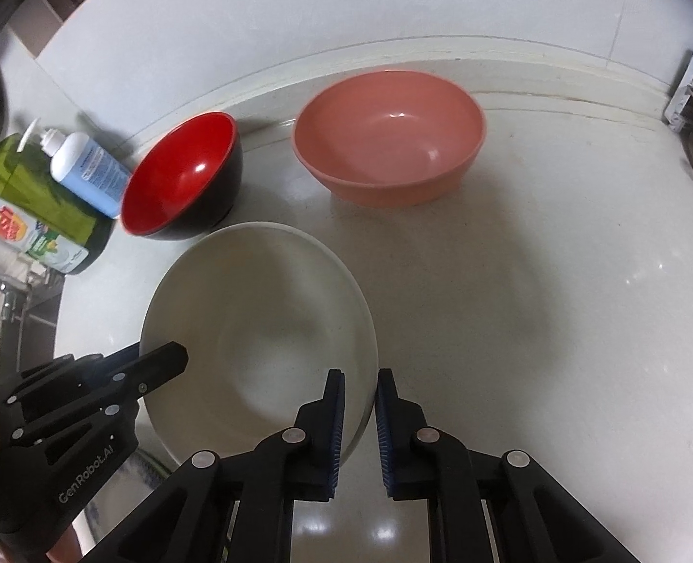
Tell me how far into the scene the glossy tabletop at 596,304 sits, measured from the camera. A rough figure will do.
0.15 m.
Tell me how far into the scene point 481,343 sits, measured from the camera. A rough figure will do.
0.16 m.
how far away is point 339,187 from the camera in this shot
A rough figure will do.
0.16 m.
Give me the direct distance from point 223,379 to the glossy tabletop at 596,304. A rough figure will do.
0.24 m.
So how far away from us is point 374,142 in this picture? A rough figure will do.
0.21 m.
